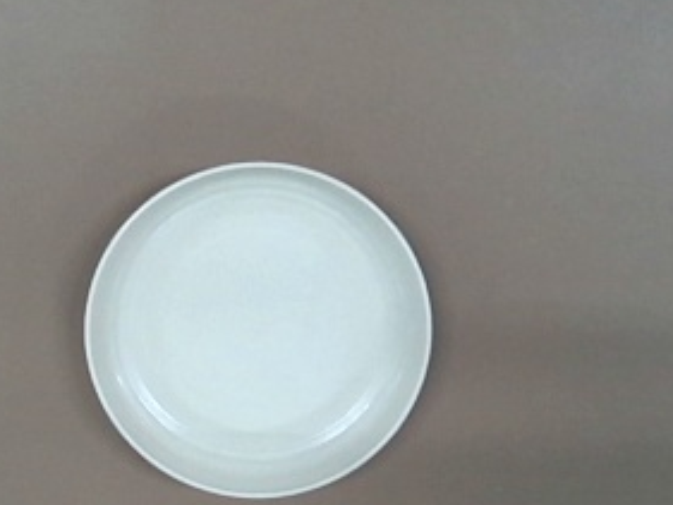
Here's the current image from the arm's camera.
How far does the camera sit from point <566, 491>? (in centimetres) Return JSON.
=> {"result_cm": 58.6}
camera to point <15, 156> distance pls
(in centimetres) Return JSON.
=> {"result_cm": 52.2}
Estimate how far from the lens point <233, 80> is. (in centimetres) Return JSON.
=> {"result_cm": 52.8}
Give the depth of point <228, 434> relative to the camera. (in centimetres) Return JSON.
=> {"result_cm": 55.5}
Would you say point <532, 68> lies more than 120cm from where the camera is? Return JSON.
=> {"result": false}
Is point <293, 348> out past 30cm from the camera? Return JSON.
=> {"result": true}
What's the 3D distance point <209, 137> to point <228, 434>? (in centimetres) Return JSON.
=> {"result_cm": 17.8}
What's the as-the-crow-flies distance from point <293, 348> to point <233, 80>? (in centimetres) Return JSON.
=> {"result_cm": 15.9}
